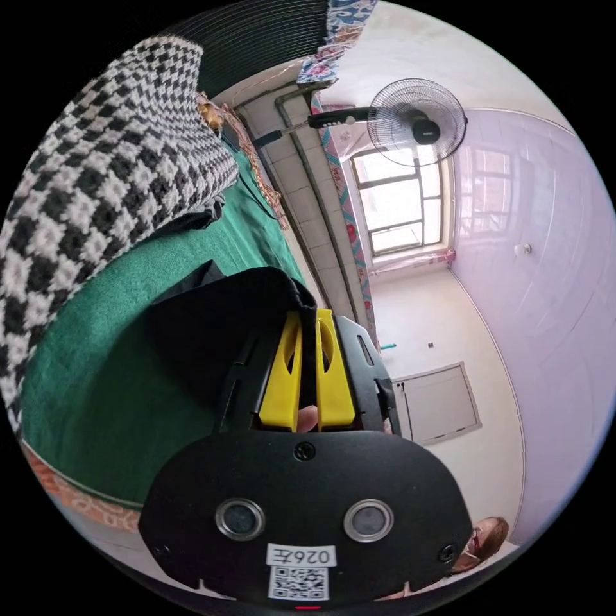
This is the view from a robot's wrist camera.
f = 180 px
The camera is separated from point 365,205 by 329 centimetres.
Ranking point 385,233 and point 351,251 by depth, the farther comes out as point 385,233.
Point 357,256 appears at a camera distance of 153 centimetres.
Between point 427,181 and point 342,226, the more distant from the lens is point 427,181.
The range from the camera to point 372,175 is 284 centimetres.
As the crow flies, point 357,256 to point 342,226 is 31 centimetres.
